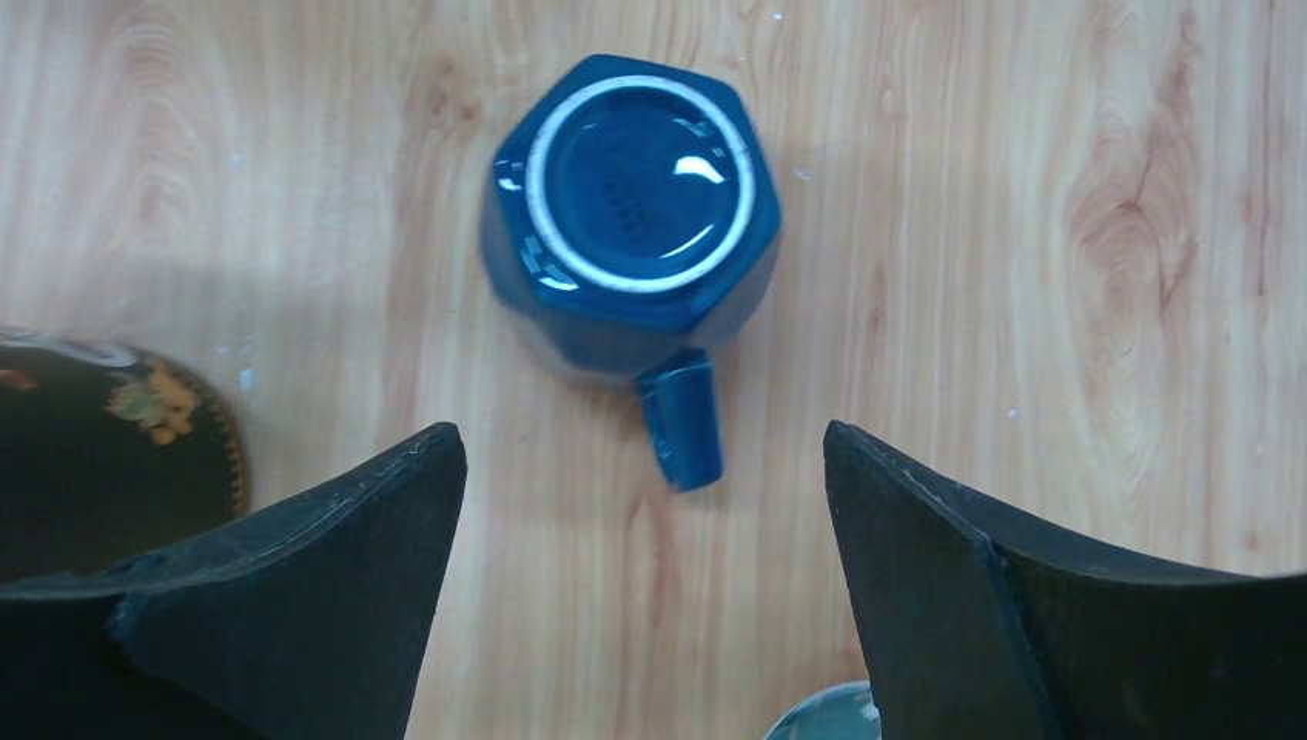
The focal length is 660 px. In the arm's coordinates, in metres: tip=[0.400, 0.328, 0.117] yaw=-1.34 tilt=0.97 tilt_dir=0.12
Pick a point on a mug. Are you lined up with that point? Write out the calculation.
Mug: at (632, 201)
Where the gripper would land if lowered straight down: (594, 437)
Offset right in the picture ≈ 0.001 m
Offset up in the picture ≈ 0.051 m
Picture right, in the arm's axes = (cos(yaw), sin(yaw)) = (cos(-1.34), sin(-1.34)) = (0.229, -0.973)
Picture up, in the arm's axes = (-sin(yaw), cos(yaw)) = (0.973, 0.229)
Move = offset right · picture right + offset up · picture up = 0.001 · (0.229, -0.973) + 0.051 · (0.973, 0.229) = (0.050, 0.011) m
Target = tip + move = (0.400, 0.328) + (0.050, 0.011) = (0.450, 0.339) m
Distance to move = √(0.050² + 0.011²) = 0.051 m
Lined up (within 0.02 m)? 0.051 ≥ 0.02, so no
